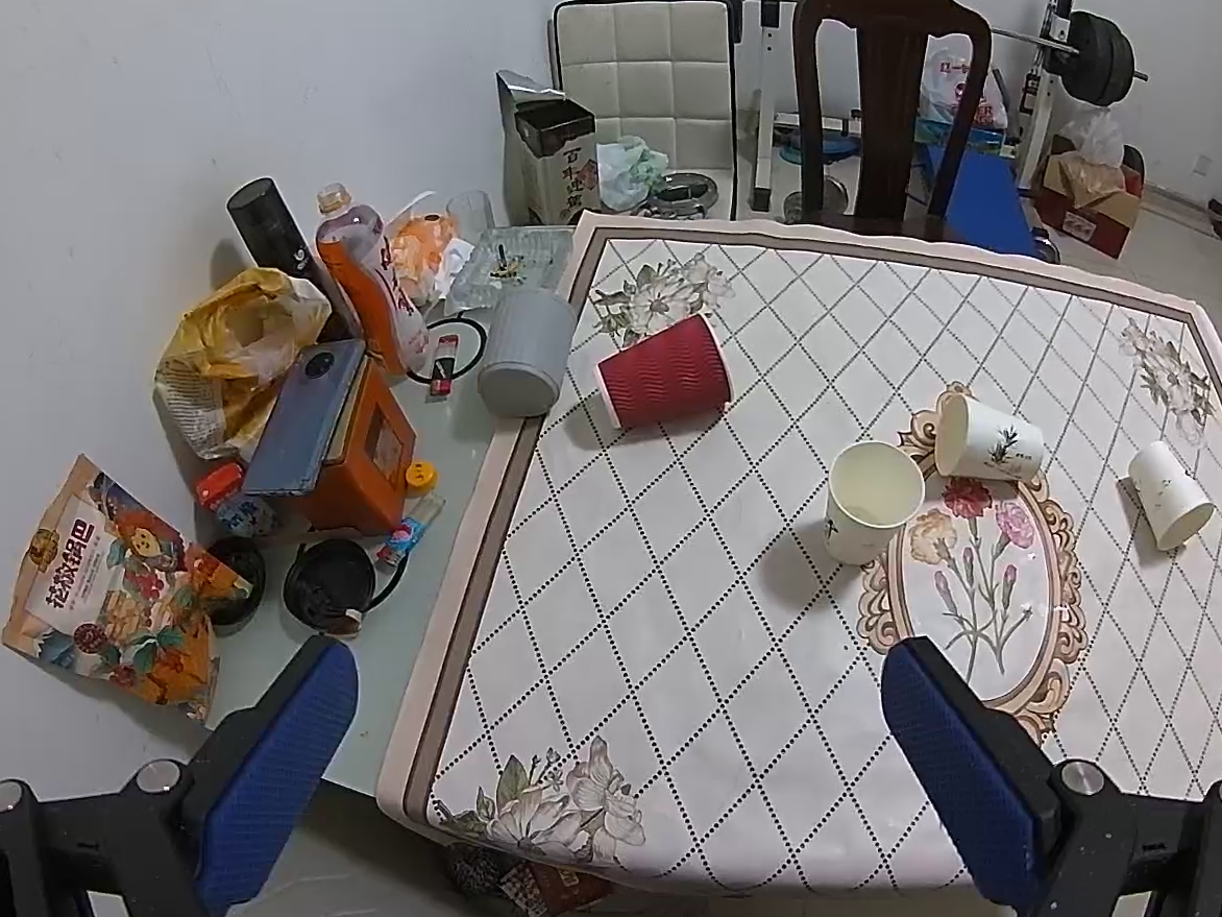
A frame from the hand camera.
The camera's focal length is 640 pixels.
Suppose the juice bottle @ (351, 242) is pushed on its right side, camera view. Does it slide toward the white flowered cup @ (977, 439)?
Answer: No.
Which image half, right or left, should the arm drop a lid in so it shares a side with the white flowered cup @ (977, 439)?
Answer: Right.
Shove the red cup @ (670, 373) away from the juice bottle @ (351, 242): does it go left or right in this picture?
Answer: Right.
